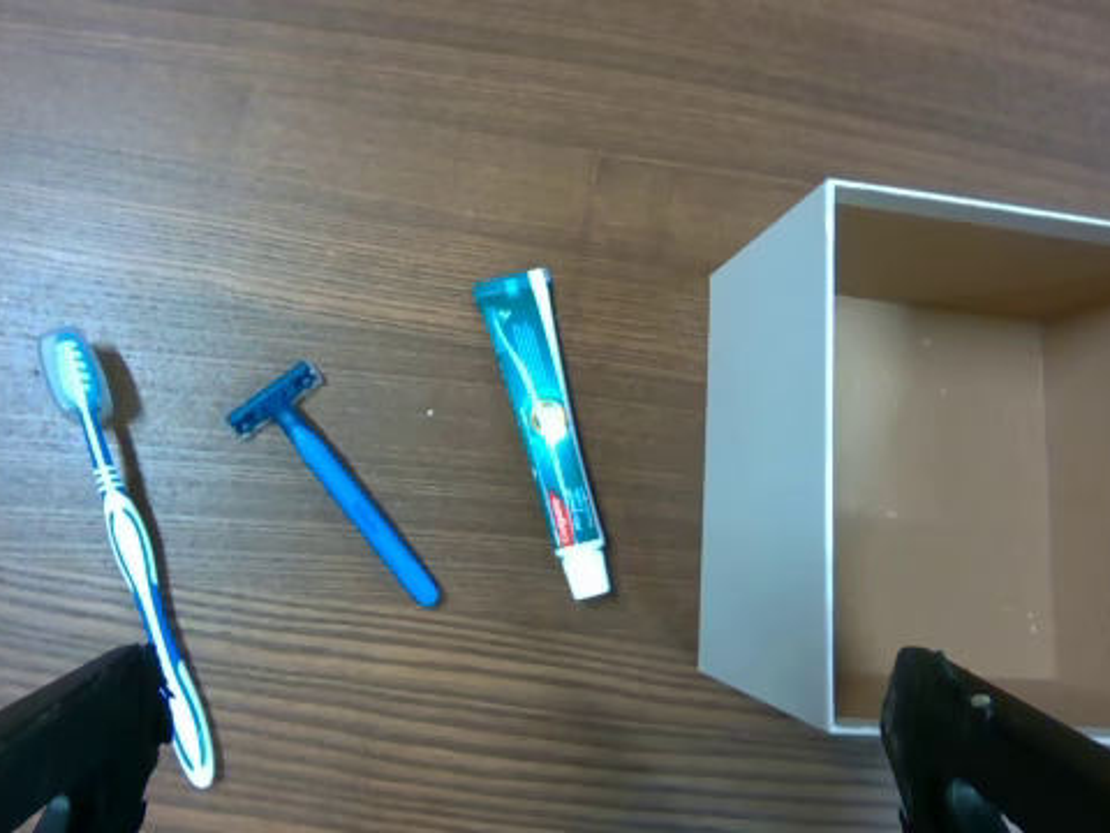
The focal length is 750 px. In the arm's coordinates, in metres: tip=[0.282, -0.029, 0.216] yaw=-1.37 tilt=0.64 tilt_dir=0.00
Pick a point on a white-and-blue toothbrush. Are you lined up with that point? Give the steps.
White-and-blue toothbrush: at (68, 357)
Going straight down, the gripper lands at: (441, 585)
Error right in the picture ≈ -0.146 m
Error up in the picture ≈ 0.085 m
Picture right, in the arm's axes = (cos(yaw), sin(yaw)) = (cos(-1.37), sin(-1.37)) = (0.199, -0.980)
Picture up, in the arm's axes = (-sin(yaw), cos(yaw)) = (0.980, 0.199)
Move = error right × picture right + error up × picture up = -0.146 × (0.199, -0.980) + 0.085 × (0.980, 0.199) = (0.054, 0.160) m
Target = tip + move = (0.282, -0.029) + (0.054, 0.160) = (0.336, 0.131) m
Length of the move = √(0.054² + 0.160²) = 0.169 m
Lined up (within 0.02 m)? 0.169 ≥ 0.02, so no
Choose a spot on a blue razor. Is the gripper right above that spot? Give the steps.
Blue razor: at (274, 403)
Going straight down, the gripper lands at: (441, 585)
Error right in the picture ≈ -0.071 m
Error up in the picture ≈ 0.073 m
Picture right, in the arm's axes = (cos(yaw), sin(yaw)) = (cos(-1.37), sin(-1.37)) = (0.199, -0.980)
Picture up, in the arm's axes = (-sin(yaw), cos(yaw)) = (0.980, 0.199)
Move = error right × picture right + error up × picture up = -0.071 × (0.199, -0.980) + 0.073 × (0.980, 0.199) = (0.057, 0.084) m
Target = tip + move = (0.282, -0.029) + (0.057, 0.084) = (0.339, 0.055) m
Length of the move = √(0.057² + 0.084²) = 0.102 m
Lined up (within 0.02 m)? 0.102 ≥ 0.02, so no
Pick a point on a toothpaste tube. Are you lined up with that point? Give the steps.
Toothpaste tube: at (514, 299)
Going straight down, the gripper lands at: (441, 585)
Error right in the picture ≈ 0.027 m
Error up in the picture ≈ 0.124 m
Picture right, in the arm's axes = (cos(yaw), sin(yaw)) = (cos(-1.37), sin(-1.37)) = (0.199, -0.980)
Picture up, in the arm's axes = (-sin(yaw), cos(yaw)) = (0.980, 0.199)
Move = error right × picture right + error up × picture up = 0.027 × (0.199, -0.980) + 0.124 × (0.980, 0.199) = (0.127, -0.002) m
Target = tip + move = (0.282, -0.029) + (0.127, -0.002) = (0.409, -0.031) m
Length of the move = √(0.127² + (-0.002)²) = 0.127 m
Lined up (within 0.02 m)? 0.127 ≥ 0.02, so no
